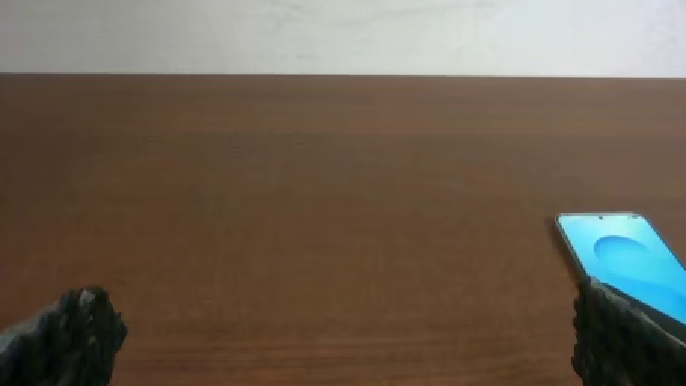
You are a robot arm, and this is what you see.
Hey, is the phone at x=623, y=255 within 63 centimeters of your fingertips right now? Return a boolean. true
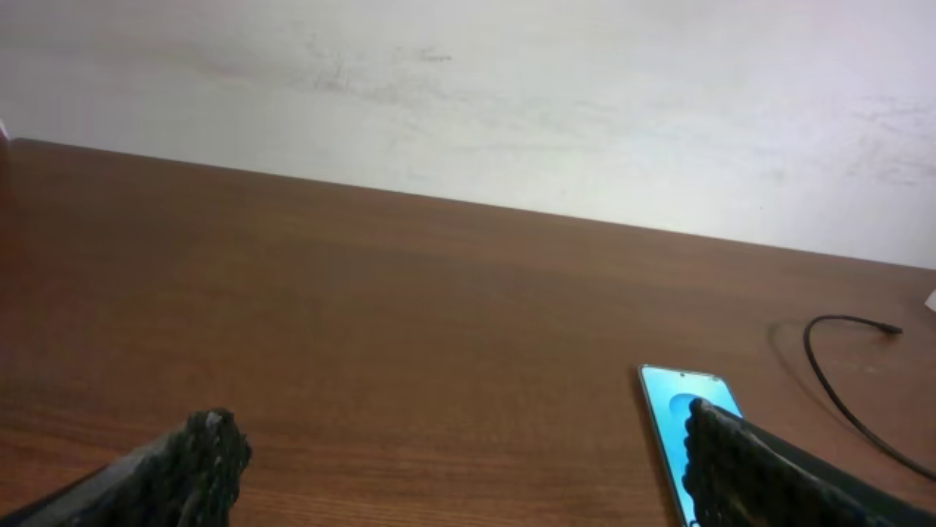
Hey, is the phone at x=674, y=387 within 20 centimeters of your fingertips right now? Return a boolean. false
